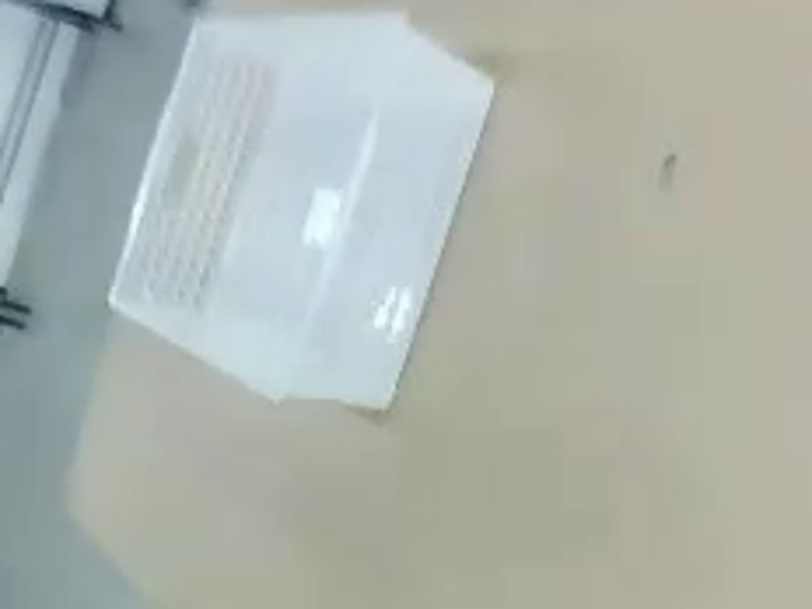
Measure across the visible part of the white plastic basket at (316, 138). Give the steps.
True size ~ 21.0 cm
Edge pixels: (238, 376), (359, 14)
Apparent size = sqrt((359 - 238)**2 + (376 - 14)**2) = 382 px
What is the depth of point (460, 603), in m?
0.609
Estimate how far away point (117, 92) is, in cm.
352.7
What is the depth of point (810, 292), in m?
0.454
